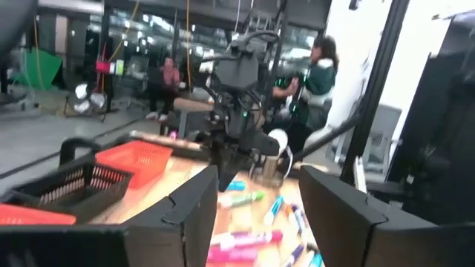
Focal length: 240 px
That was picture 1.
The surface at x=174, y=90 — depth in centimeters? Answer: 413 cm
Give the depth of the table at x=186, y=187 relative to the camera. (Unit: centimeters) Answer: 8 cm
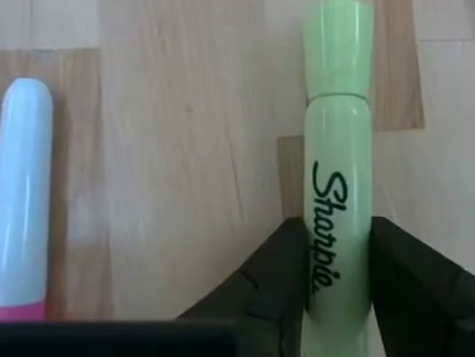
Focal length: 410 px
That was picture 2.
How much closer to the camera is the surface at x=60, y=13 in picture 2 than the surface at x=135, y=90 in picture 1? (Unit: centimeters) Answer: 422 cm
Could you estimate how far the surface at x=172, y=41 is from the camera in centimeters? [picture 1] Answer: 416 cm
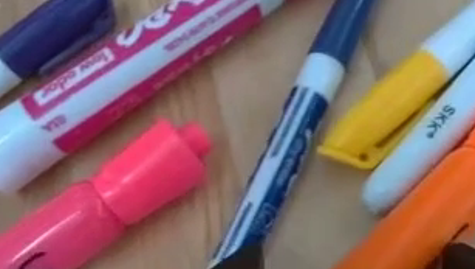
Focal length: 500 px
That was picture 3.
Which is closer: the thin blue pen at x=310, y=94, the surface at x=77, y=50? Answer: the thin blue pen at x=310, y=94
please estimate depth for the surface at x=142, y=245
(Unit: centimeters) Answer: 13 cm
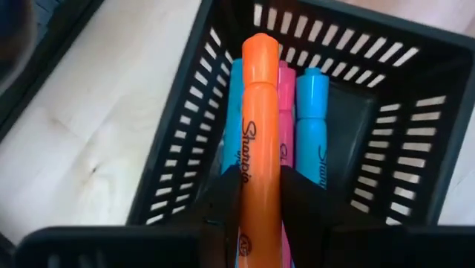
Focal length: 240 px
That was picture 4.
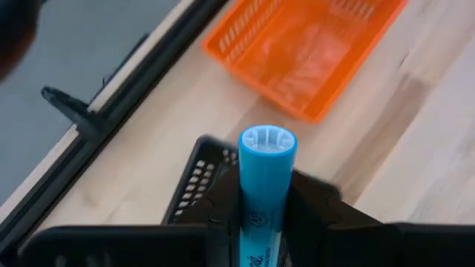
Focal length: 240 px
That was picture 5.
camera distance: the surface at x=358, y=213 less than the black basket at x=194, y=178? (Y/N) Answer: Y
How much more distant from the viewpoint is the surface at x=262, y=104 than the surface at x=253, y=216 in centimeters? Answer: 16 cm
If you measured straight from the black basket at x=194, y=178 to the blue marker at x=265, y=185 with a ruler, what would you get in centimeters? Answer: 13 cm
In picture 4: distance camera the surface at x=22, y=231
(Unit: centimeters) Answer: 16 cm
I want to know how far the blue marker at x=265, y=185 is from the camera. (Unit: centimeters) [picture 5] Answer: 8 cm
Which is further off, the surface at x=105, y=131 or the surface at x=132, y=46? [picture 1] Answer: the surface at x=132, y=46
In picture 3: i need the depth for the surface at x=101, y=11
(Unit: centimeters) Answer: 16 cm
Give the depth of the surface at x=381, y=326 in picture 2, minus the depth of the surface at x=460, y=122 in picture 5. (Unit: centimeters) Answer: -14 cm
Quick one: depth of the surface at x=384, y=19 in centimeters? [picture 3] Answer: 15 cm
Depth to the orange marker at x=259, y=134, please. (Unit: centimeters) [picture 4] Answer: 10 cm
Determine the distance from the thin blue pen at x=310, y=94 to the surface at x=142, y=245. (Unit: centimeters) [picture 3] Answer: 6 cm
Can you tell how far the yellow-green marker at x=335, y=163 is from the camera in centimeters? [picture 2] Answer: 8 cm
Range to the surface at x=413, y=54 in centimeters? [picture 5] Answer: 24 cm
